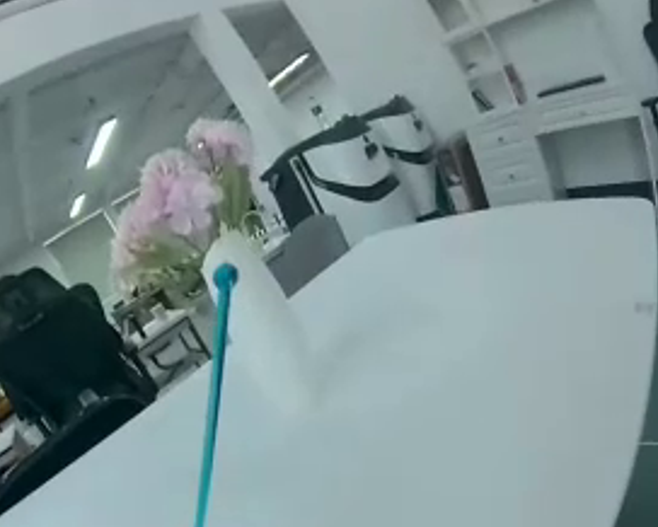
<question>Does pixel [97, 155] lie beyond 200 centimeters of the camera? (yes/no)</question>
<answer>Yes</answer>
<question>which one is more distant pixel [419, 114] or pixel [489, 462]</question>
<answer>Pixel [419, 114]</answer>
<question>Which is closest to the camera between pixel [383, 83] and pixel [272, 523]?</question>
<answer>Pixel [272, 523]</answer>
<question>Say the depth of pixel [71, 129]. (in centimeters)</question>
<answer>308 centimeters</answer>
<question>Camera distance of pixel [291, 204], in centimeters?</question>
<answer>238 centimeters</answer>
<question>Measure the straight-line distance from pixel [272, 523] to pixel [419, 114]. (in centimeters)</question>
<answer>302 centimeters</answer>
